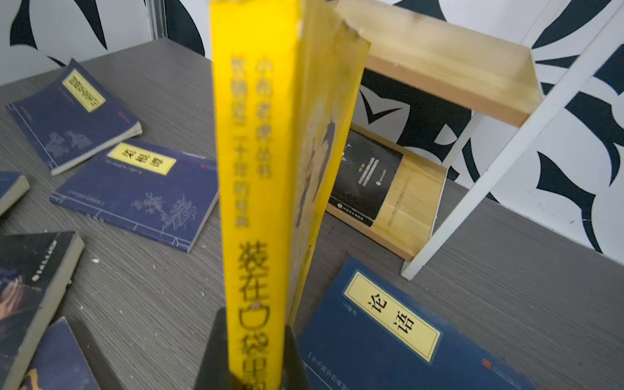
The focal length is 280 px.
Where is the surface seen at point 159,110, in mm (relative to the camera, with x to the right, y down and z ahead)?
(-273, -141, 450)

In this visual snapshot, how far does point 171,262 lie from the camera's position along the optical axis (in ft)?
0.95

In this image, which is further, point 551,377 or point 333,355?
point 551,377

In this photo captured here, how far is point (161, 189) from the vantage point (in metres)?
0.33

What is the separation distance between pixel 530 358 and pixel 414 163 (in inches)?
9.74

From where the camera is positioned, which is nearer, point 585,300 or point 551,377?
point 551,377

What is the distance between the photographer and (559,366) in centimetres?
34.6

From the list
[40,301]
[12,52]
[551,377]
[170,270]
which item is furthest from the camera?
[12,52]

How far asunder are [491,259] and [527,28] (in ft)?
0.97

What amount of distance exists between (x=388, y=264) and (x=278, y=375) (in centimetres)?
31.3

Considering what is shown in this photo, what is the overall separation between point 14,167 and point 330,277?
43.0cm

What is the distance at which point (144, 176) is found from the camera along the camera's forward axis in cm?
33.9

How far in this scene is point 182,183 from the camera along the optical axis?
34.7 centimetres

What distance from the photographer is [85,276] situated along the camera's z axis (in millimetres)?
253

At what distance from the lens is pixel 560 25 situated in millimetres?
404

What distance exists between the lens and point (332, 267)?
34.0 centimetres

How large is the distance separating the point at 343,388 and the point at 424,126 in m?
0.43

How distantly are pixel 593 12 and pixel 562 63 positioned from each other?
56 millimetres

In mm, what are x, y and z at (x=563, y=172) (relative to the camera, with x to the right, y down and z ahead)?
(375, -35, 489)

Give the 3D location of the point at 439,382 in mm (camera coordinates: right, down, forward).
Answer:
(111, 158, 278)

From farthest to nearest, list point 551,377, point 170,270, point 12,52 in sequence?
point 12,52 > point 551,377 > point 170,270

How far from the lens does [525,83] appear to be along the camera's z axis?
265mm

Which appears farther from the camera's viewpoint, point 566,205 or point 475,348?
point 566,205
